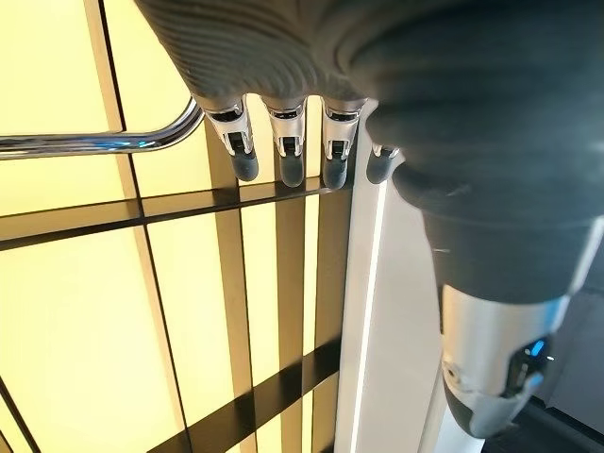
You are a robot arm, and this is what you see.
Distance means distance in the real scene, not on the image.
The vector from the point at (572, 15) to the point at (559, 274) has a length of 4.5cm.
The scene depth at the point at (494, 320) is 6.7cm.
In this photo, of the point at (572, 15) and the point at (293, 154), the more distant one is the point at (293, 154).
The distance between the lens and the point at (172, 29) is 6.5cm.
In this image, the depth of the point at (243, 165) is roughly 16.3cm.
